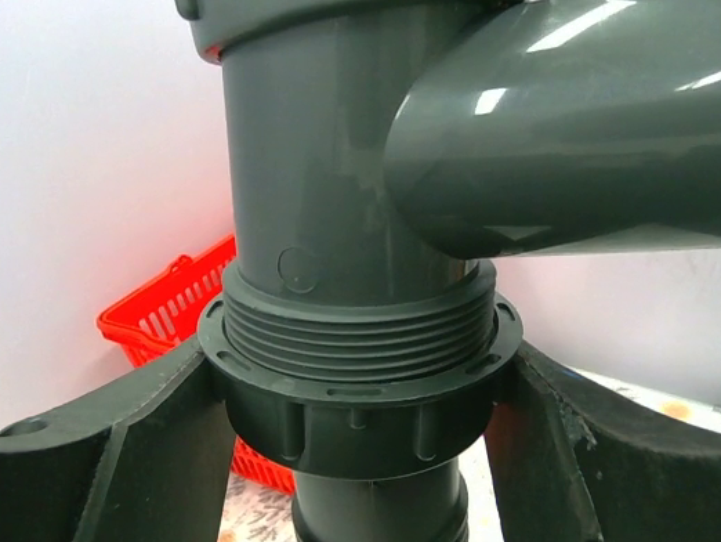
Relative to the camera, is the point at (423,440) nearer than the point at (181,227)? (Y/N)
Y.
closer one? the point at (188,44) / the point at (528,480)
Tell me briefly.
The point at (528,480) is nearer the lens.
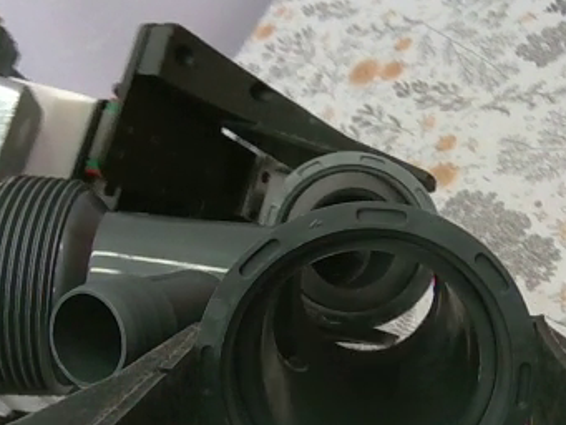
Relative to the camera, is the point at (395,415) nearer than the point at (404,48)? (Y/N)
Y.
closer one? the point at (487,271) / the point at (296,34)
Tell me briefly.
The point at (487,271) is nearer the lens.
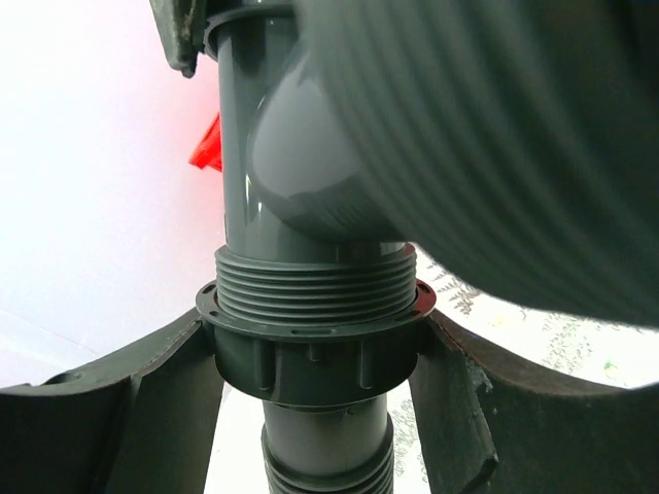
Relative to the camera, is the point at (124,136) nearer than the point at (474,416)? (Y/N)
N.
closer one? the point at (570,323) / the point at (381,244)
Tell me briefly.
The point at (381,244) is nearer the lens.
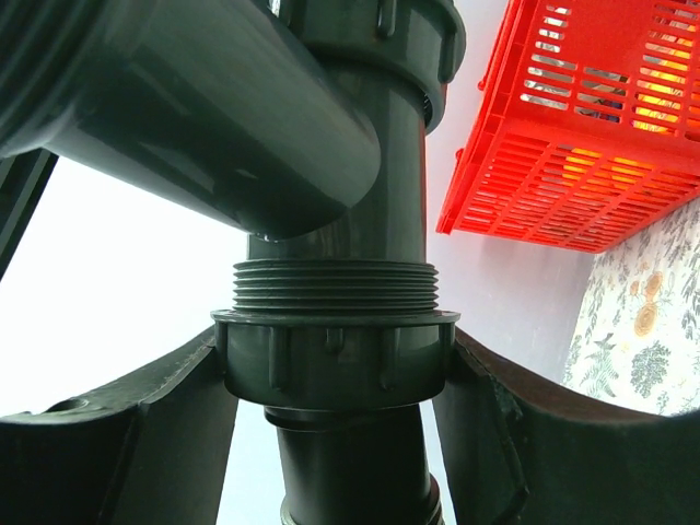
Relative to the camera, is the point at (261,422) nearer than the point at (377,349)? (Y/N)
N.
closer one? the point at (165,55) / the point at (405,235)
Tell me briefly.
The point at (165,55) is nearer the lens.
